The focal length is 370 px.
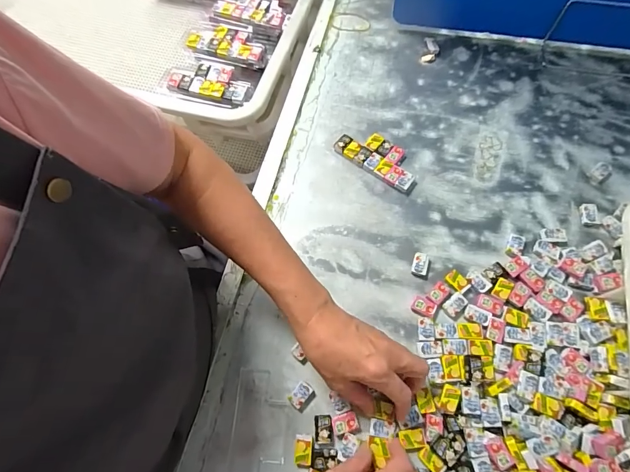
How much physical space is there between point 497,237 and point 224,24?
52.6 cm

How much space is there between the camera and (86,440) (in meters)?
0.232

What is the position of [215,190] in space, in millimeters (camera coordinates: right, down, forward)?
(-94, -43, 351)

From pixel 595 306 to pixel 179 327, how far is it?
1.417 ft

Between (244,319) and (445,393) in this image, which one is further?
(244,319)

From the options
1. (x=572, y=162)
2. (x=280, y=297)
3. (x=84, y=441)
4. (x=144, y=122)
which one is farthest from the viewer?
(x=572, y=162)

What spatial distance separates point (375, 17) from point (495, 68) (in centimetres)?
21.5

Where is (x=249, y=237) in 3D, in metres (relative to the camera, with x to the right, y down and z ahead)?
(-0.064, 0.002, 0.359)

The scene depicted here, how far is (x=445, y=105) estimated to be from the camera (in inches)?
21.41

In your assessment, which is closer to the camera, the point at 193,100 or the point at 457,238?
the point at 457,238

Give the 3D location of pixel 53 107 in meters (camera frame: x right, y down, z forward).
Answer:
(-0.163, -0.080, 0.232)

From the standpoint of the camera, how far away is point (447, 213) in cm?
47.9

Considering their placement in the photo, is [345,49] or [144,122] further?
[345,49]

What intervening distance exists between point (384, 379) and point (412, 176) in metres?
0.267

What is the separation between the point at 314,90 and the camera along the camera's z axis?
57.0 cm

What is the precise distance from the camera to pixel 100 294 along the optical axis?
23.2 centimetres

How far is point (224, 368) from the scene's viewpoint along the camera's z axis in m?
0.419

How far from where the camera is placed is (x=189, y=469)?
38.4cm

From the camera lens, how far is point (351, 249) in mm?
464

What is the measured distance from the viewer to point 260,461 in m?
0.379

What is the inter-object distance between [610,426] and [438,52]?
0.529 metres

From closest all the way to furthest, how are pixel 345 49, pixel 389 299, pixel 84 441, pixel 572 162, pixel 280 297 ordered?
pixel 84 441 → pixel 280 297 → pixel 389 299 → pixel 572 162 → pixel 345 49

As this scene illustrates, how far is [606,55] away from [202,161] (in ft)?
2.025
